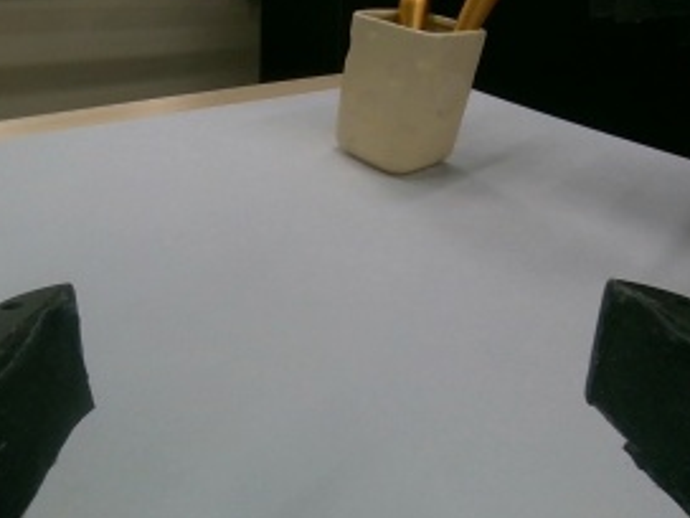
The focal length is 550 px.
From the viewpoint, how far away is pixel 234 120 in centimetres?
50.3

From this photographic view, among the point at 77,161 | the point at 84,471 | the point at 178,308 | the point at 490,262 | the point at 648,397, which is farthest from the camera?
the point at 77,161

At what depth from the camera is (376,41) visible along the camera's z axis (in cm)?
40.7

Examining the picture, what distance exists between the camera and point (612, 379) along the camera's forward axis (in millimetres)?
93

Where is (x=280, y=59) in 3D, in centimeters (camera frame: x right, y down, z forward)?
(-17.4, -52.6, 145.2)

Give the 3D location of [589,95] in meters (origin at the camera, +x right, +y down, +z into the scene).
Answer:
(0.390, -0.263, 0.938)

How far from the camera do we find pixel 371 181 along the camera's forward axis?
432 mm

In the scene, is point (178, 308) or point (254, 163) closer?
point (178, 308)

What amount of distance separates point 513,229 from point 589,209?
0.090 meters

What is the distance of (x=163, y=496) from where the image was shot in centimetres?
18.3

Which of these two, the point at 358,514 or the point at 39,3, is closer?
the point at 358,514

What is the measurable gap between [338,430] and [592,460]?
0.104m

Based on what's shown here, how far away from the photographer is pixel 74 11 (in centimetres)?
139.7

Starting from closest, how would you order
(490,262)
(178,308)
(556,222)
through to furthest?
(178,308)
(490,262)
(556,222)

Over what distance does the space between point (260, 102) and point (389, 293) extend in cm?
32.3

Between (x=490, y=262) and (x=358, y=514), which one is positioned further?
(x=490, y=262)

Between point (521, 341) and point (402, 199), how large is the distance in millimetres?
157

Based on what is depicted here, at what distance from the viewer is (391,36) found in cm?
39.9

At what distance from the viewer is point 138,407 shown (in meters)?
0.212

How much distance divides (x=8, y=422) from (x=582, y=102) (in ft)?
3.343

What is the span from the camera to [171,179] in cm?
38.3

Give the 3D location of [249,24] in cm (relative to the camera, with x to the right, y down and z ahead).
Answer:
(-32.4, -79.0, 184.0)

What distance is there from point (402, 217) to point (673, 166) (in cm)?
33.4
